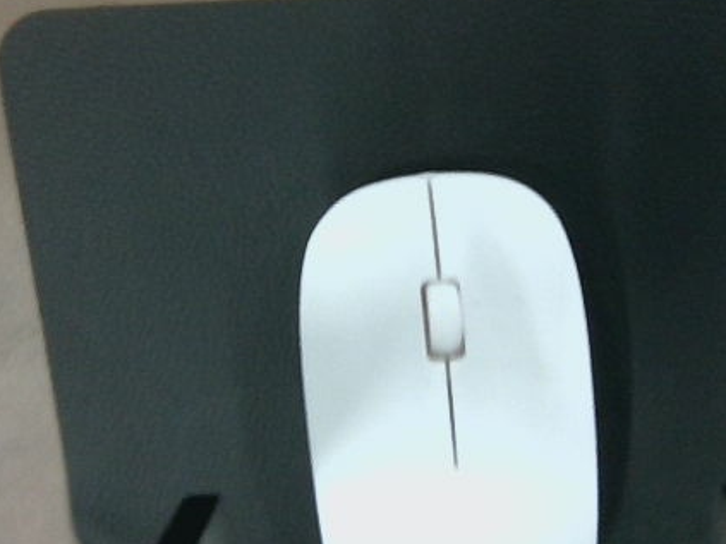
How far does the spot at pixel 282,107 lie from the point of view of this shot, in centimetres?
16.7 centimetres

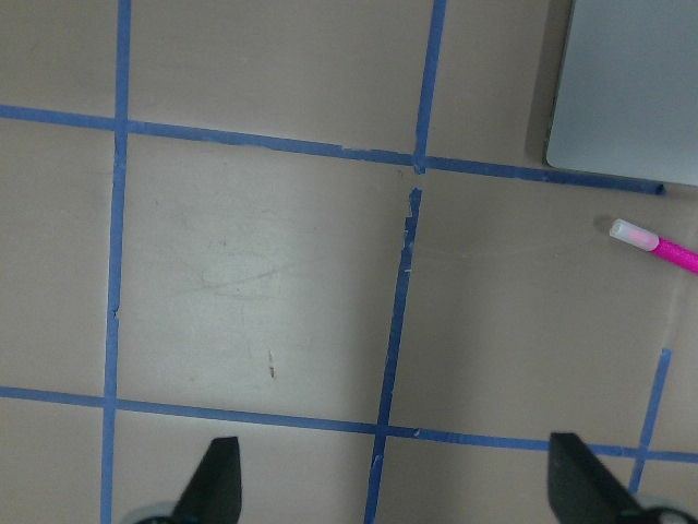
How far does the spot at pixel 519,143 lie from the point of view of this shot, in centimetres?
40.9 centimetres

